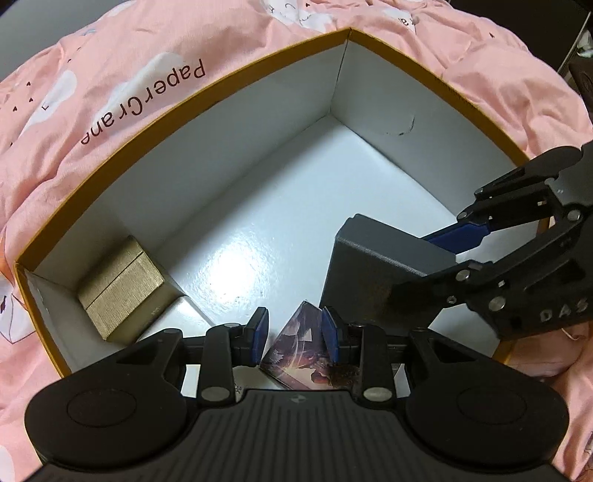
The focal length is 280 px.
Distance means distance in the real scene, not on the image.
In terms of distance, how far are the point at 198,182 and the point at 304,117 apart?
124 mm

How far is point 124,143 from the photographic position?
0.379ft

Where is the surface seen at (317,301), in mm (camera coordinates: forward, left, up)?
(212, -15, -41)

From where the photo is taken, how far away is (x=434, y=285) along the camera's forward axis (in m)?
0.123

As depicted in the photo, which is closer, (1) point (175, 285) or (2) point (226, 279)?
(1) point (175, 285)

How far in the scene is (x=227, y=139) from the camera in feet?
0.596

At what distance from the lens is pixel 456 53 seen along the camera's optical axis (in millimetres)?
293

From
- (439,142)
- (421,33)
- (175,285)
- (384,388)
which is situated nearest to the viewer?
(384,388)

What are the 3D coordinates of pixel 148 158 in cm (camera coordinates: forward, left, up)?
(13.3, 8.4, 5.0)

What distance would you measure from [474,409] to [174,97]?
36.3 centimetres

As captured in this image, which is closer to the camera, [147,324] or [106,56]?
[147,324]

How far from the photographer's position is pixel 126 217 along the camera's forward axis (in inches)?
5.85

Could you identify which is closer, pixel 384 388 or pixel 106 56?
pixel 384 388

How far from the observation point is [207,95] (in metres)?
0.136

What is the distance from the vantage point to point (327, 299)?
17.3 cm

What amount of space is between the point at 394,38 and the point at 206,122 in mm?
358

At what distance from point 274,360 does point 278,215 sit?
119mm

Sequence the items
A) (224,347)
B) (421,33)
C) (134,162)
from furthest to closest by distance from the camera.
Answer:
(421,33)
(134,162)
(224,347)

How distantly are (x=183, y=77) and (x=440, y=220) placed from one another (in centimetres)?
33.1

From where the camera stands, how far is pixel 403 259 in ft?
0.461

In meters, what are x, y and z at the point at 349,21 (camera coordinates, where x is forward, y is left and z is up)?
(0.351, -0.090, 0.390)

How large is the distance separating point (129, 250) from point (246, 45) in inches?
11.81

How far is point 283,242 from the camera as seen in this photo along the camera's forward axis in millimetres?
227
